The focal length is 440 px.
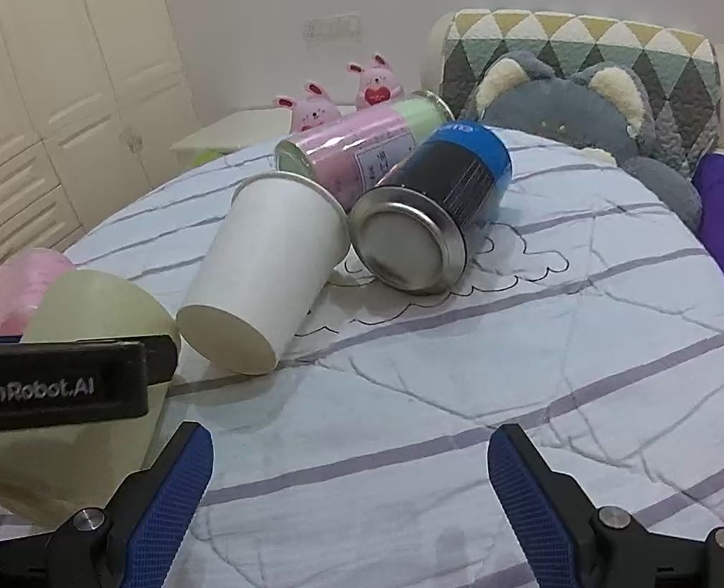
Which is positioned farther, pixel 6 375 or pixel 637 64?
pixel 637 64

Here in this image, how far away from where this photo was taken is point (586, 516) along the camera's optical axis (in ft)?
0.231

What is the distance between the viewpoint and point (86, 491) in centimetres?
12.5

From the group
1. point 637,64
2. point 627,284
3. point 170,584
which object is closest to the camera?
point 170,584

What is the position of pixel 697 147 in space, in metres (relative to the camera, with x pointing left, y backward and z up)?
(-0.668, -0.662, 0.299)

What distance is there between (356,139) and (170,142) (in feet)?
6.300

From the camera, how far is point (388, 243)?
0.216 metres

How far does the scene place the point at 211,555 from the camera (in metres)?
0.133

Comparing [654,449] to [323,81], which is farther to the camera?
[323,81]

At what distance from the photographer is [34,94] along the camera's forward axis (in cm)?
128.6

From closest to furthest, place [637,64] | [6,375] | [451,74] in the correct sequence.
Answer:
[6,375]
[637,64]
[451,74]

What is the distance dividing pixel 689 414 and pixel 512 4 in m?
1.135

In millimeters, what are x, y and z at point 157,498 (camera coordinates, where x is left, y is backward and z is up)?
(42, -77, -41)

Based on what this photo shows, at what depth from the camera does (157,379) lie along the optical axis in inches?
5.85

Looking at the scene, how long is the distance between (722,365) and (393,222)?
174mm

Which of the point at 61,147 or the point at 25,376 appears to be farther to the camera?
the point at 61,147

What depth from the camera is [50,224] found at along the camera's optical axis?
1.514 metres

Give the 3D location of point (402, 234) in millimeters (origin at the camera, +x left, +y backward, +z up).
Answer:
(-19, -209, 28)

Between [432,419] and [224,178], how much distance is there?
0.349 meters

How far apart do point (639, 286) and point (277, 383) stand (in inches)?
7.53

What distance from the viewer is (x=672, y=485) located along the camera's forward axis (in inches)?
4.73

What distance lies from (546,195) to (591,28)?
802 millimetres

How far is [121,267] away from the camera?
32.0cm
